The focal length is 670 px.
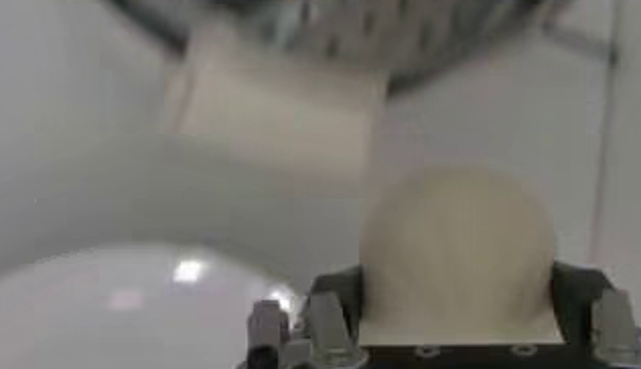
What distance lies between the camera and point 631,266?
537mm

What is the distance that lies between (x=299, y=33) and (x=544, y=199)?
303mm

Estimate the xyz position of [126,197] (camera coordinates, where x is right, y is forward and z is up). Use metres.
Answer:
(-0.121, 0.454, -0.007)

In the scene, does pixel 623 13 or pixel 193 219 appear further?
pixel 623 13

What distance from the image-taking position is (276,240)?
1.581ft

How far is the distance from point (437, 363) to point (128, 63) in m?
0.357

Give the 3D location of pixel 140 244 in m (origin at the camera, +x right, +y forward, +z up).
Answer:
(-0.112, 0.454, -0.037)

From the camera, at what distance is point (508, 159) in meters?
0.539

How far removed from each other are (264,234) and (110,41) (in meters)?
0.163

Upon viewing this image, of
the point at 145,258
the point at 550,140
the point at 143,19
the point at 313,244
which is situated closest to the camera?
the point at 143,19

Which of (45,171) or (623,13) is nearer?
(45,171)

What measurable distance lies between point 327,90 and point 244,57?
0.037 meters

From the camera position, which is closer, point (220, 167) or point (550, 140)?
point (220, 167)

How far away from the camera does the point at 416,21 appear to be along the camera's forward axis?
0.360 metres

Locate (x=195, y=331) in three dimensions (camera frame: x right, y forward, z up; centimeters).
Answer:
(-7.7, 45.5, -9.3)

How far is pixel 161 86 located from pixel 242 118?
0.200m

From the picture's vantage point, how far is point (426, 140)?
51.8cm

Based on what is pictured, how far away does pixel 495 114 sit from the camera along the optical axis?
53.7 cm

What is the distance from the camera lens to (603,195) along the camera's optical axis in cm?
56.7

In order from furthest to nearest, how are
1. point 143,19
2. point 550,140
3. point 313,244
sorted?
point 550,140
point 313,244
point 143,19

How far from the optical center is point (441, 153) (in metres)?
0.522

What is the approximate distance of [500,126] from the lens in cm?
53.8

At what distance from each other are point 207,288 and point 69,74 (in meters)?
0.162
